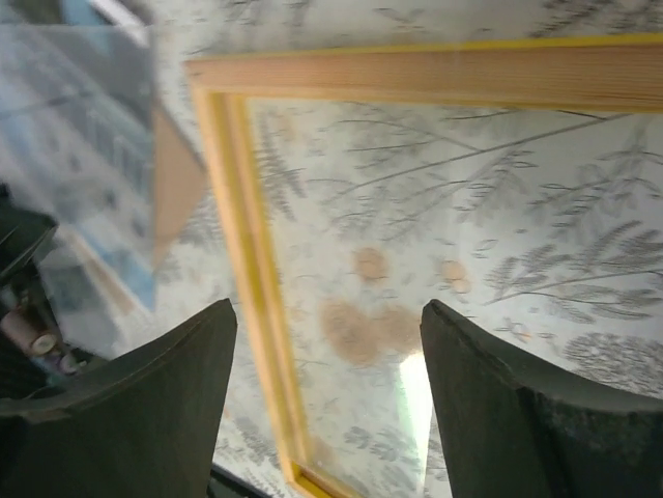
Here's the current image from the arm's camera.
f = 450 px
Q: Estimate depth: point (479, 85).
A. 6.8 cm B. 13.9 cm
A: B.
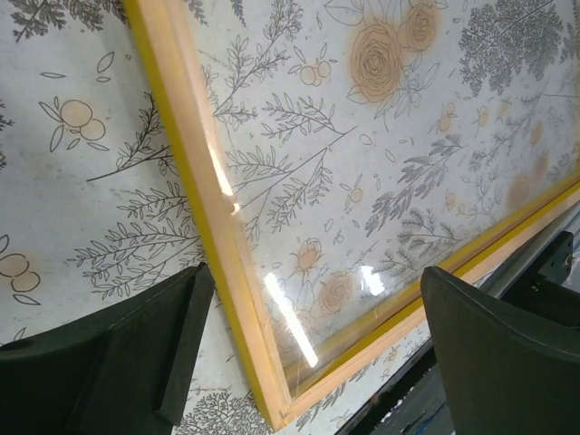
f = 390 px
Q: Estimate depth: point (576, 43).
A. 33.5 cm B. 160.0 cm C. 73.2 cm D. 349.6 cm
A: A.
